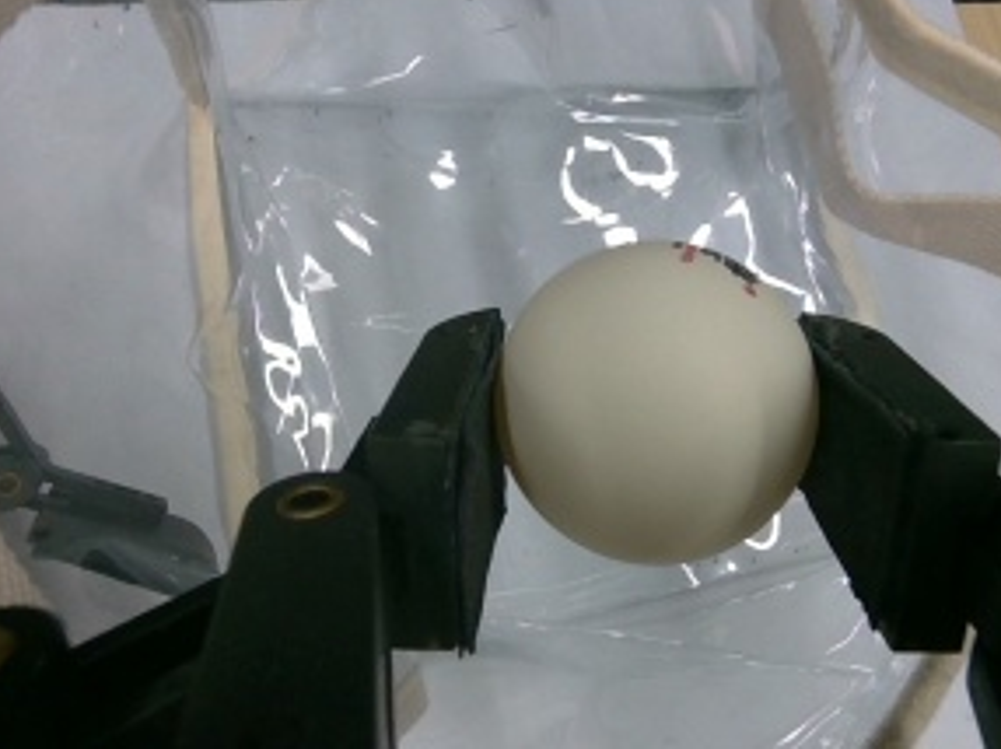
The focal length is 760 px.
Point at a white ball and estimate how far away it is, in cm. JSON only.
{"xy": [656, 411], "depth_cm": 7.7}
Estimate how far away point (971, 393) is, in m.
0.324
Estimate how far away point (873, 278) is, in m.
0.326
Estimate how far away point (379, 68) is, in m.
0.295
